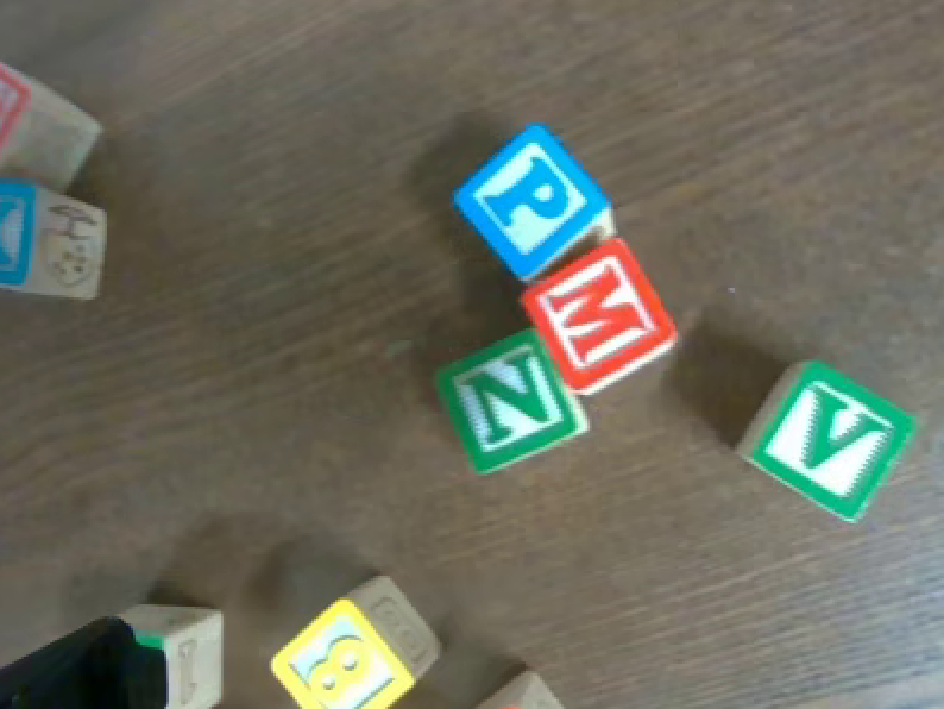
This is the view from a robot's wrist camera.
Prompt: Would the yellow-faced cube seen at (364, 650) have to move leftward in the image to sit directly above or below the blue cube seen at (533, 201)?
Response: No.

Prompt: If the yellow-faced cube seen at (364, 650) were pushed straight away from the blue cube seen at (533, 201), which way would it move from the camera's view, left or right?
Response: Left.

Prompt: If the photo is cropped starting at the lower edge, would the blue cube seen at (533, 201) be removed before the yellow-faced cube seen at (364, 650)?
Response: No.

